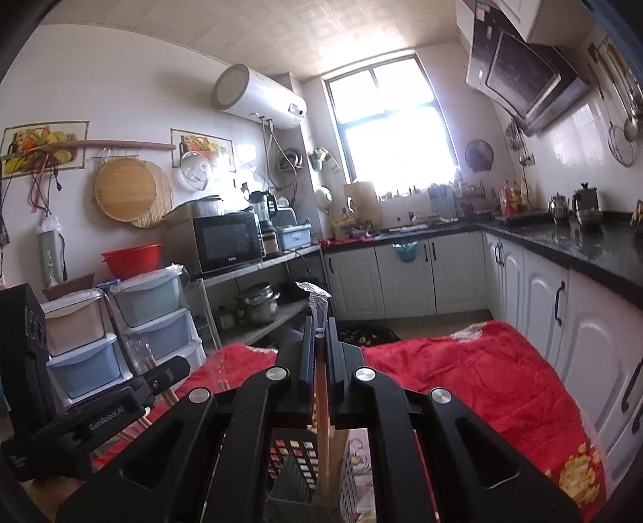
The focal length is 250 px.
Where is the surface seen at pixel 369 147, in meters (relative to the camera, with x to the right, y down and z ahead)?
(0.514, -1.191, 2.274)

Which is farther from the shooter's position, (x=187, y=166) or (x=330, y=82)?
(x=330, y=82)

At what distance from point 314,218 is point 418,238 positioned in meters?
0.990

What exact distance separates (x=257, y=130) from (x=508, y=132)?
2.236 meters

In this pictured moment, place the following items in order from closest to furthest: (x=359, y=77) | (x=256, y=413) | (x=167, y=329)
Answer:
1. (x=256, y=413)
2. (x=167, y=329)
3. (x=359, y=77)

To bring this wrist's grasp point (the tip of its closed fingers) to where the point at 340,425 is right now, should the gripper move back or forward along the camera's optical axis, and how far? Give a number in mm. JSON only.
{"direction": "back", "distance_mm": 63}

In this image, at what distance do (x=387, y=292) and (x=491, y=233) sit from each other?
0.909 meters

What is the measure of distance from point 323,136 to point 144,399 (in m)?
2.668

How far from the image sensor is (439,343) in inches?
19.09

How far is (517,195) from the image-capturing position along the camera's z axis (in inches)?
53.45

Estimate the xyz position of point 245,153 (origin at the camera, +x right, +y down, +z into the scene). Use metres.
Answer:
(-0.609, -0.915, 1.823)

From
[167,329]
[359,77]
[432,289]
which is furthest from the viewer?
[359,77]

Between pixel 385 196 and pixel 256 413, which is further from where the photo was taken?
pixel 385 196

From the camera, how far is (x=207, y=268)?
3.361 feet

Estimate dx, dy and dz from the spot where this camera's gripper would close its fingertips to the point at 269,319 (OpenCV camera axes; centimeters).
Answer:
(-28.4, 27.4, 123.1)

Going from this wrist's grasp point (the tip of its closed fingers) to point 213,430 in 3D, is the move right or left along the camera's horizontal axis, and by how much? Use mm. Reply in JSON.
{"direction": "left", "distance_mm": 34}

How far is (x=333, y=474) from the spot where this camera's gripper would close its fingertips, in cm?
13.6

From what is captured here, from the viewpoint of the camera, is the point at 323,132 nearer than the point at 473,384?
No

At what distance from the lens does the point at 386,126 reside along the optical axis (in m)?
2.150

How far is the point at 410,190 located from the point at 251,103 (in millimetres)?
1579

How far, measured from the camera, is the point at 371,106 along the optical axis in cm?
217.5

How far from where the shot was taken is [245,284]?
1.695m

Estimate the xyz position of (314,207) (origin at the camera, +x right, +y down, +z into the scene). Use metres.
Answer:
(-0.048, -0.522, 2.227)

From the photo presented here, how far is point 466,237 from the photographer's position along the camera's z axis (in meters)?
1.486

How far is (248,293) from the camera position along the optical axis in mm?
1340

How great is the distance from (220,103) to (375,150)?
1.540 meters

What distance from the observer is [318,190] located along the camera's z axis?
2239 millimetres
